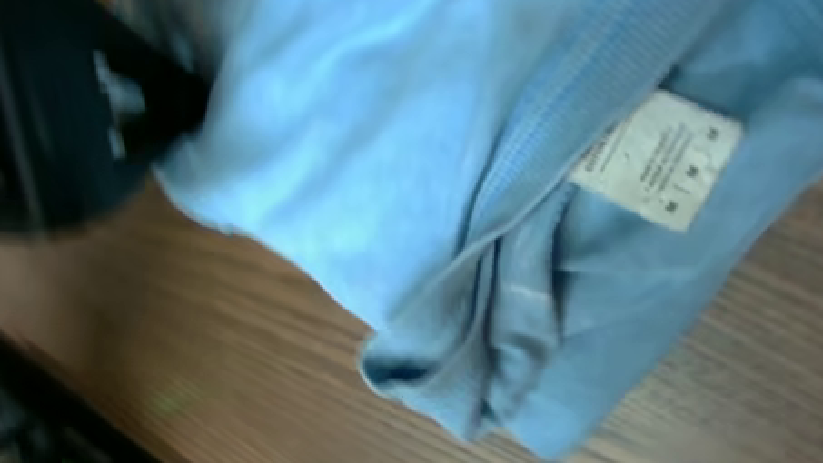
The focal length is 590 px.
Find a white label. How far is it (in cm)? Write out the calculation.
Location: (651, 164)
Edges: (628, 210), (684, 98)
Span in pixels = √((684 − 628)² + (210 − 98)²) = 125 px
Physical span ≈ 2.7 cm
Depth = focal length × physical span / span in pixels = 590 × 2.7 / 125 = 12.7 cm
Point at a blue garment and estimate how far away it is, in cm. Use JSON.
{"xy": [426, 82], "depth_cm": 16.7}
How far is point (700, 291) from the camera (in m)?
0.150
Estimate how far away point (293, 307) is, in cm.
27.5
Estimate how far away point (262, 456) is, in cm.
32.8
